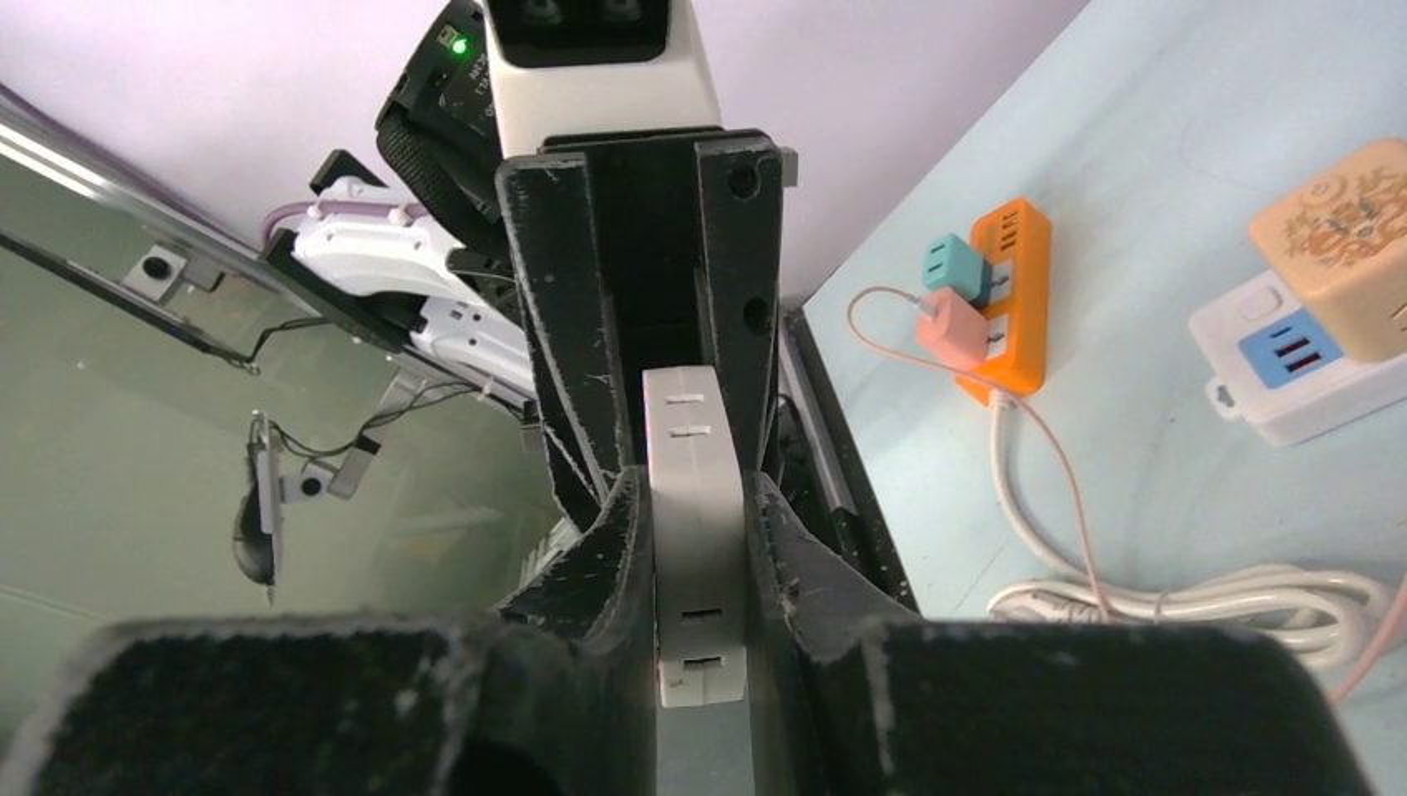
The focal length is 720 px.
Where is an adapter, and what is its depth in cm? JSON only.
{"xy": [694, 566], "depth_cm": 12.4}
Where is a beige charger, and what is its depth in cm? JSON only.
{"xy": [1344, 224], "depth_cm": 26.9}
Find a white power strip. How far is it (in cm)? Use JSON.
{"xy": [1296, 355], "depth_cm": 31.8}
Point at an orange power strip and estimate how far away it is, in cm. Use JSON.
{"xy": [1014, 282], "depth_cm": 49.0}
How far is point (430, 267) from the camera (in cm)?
38.4
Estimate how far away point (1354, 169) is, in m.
0.276
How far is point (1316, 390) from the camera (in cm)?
30.5
